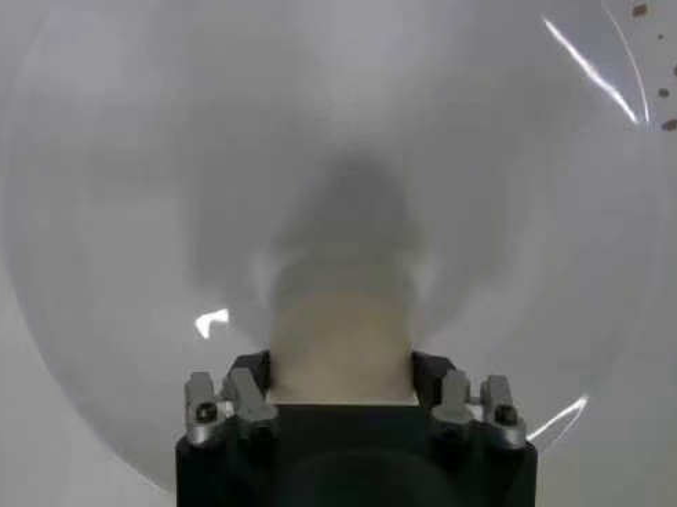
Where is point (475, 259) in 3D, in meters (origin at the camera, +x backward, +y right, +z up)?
(-0.248, 0.074, -0.003)

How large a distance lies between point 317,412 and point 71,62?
192 mm

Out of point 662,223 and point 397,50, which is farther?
point 662,223

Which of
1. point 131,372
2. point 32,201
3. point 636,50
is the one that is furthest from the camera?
point 636,50

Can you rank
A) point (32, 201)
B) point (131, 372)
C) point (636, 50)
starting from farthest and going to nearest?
point (636, 50)
point (131, 372)
point (32, 201)

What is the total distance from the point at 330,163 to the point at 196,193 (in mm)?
71

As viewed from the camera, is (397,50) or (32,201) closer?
(32,201)

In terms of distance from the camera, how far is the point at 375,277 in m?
0.24

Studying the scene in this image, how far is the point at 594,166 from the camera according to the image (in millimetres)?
244

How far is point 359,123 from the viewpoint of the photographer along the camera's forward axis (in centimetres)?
23.4

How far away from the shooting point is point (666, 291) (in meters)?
0.27

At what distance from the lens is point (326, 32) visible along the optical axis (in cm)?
22.6

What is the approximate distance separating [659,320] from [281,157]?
0.768 feet

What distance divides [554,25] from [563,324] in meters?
0.16

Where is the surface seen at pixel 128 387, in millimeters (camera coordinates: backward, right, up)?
(-229, -109, -70)

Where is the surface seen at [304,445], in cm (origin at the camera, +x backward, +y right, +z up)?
(-14.4, -1.1, -6.2)

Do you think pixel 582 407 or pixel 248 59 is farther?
pixel 582 407

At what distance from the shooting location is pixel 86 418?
22.1 centimetres

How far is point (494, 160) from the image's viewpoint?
0.798ft

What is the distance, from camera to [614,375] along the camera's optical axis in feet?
0.87

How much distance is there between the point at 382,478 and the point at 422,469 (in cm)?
1.4

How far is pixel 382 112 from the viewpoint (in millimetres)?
235

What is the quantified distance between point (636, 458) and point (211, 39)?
0.33 metres
